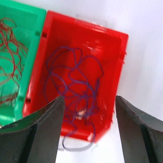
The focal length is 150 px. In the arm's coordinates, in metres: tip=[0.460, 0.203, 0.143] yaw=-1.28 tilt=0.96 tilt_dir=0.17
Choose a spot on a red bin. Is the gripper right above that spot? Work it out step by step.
Red bin: pixel (36, 68)
Where the gripper would land: (78, 94)
Offset right in the picture ≈ -0.061 m
Offset up in the picture ≈ 0.037 m
Picture right, in the arm's axes = (cos(yaw), sin(yaw)) = (cos(-1.28), sin(-1.28)) = (0.287, -0.958)
Picture up, in the arm's axes = (-sin(yaw), cos(yaw)) = (0.958, 0.287)
Move = offset right · picture right + offset up · picture up = -0.061 · (0.287, -0.958) + 0.037 · (0.958, 0.287) = (0.018, 0.069) m
Target = tip + move = (0.460, 0.203) + (0.018, 0.069) = (0.478, 0.272) m
Length of the move = √(0.018² + 0.069²) = 0.071 m
Lined up (within 0.02 m)? 0.071 ≥ 0.02, so no
